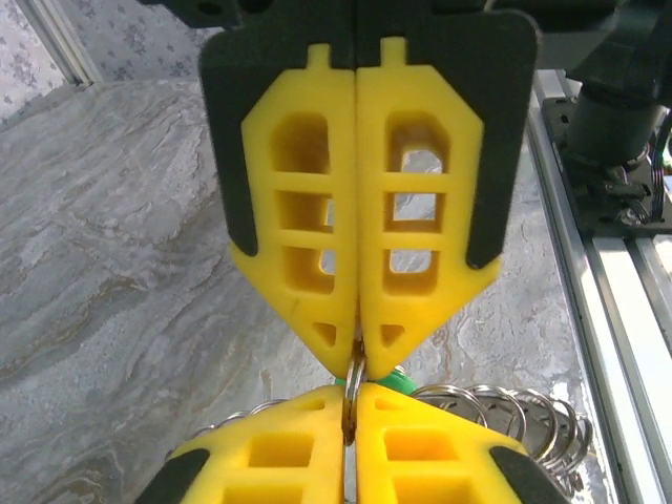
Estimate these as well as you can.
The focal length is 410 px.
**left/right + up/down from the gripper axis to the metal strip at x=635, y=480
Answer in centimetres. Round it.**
Right: 15 centimetres, then down: 12 centimetres.

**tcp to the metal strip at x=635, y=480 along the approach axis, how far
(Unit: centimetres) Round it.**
7 centimetres.

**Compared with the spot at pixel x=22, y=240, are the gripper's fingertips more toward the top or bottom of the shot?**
Bottom.

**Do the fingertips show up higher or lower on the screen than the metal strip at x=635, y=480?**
Higher.

